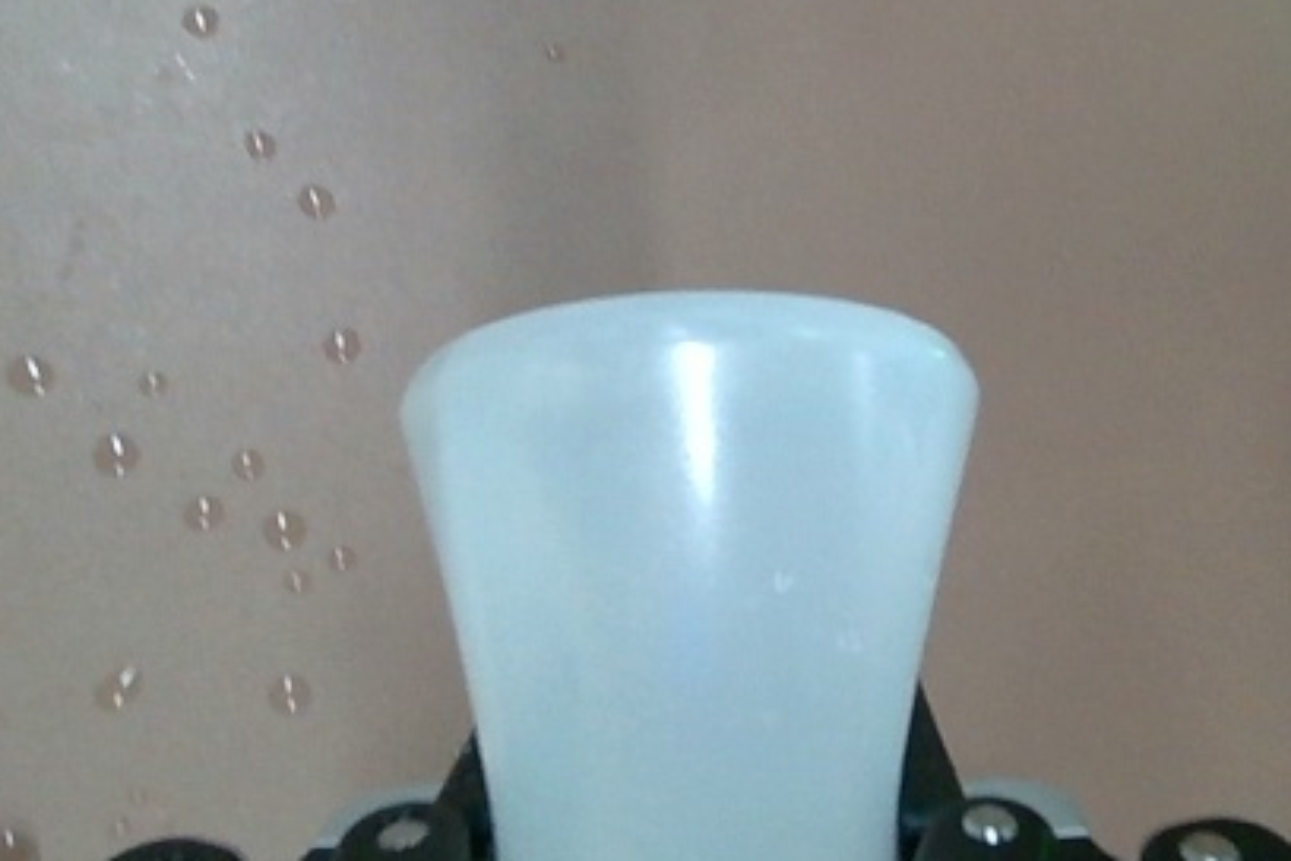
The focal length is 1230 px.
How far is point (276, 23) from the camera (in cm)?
36.9
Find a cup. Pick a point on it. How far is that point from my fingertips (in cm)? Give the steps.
Where the fingertips would meet: at (714, 717), depth ≈ 16.4 cm
Cup: at (694, 489), depth ≈ 11.8 cm
Ahead = object depth - fingertip depth = 11.8 - 16.4 = -4.6 cm
Right of the fingertips ≈ 0.1 cm
Down from the fingertips ≈ -3.9 cm
Total distance = √(ahead² + right² + down²) = √((-4.6)² + 0.1² + (-3.9)²) = 6.0 cm
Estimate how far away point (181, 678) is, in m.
0.337
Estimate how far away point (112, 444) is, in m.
0.340
